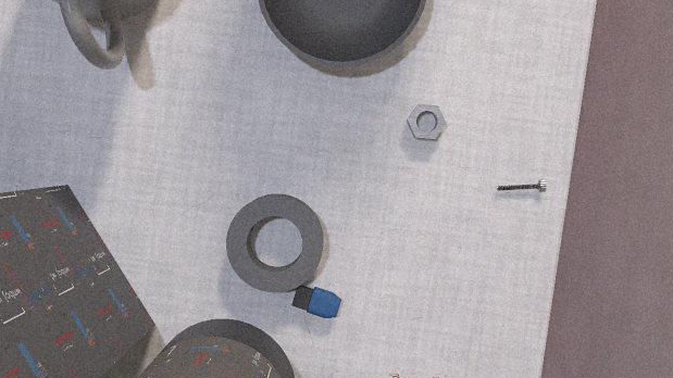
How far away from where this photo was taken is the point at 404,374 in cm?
41.2

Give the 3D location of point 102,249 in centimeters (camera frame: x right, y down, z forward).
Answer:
(-13.8, 3.5, 40.1)

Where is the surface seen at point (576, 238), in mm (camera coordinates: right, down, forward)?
(295, 61, 859)

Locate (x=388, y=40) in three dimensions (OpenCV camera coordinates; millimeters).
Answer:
(29, -83, 383)

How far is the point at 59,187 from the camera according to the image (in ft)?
1.29

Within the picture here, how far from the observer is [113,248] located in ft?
1.34

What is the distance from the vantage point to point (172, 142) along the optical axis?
406 mm

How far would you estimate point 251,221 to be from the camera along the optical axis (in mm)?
389

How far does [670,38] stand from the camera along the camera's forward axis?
0.68 m

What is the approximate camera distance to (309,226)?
1.278ft

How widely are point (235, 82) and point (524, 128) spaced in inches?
6.78

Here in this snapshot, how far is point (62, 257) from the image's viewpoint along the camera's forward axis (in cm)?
34.7

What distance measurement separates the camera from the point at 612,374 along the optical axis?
0.71 meters
